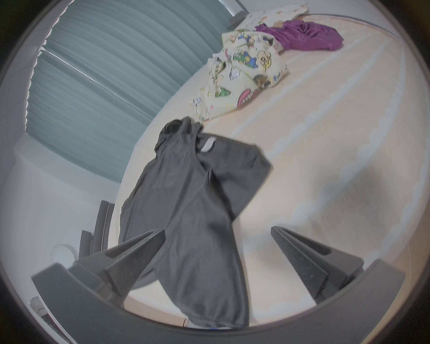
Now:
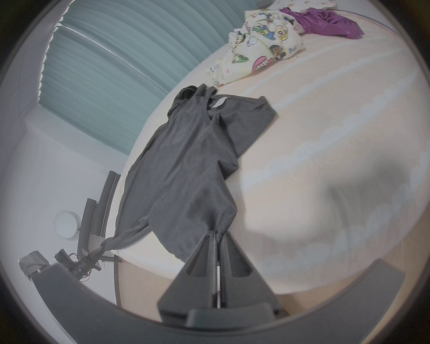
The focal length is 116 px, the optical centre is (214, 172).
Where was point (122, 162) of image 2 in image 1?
[114, 191]
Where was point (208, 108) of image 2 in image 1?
[197, 150]
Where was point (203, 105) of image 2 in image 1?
[191, 146]
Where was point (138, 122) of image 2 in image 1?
[126, 150]
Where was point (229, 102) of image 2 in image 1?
[218, 145]
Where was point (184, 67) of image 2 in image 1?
[166, 92]
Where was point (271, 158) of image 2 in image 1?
[270, 219]
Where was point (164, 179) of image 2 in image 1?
[162, 230]
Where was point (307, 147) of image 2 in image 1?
[305, 207]
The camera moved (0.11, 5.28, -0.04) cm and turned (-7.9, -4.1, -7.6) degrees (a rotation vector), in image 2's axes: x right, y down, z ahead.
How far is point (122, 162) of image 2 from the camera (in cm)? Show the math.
In image 1: (114, 191)
Lens distortion: too large to triangulate
Depth by eye ≈ 209.6 cm
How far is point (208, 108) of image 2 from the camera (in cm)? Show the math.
In image 1: (197, 150)
Lens distortion: too large to triangulate
Depth by eye ≈ 21.0 cm
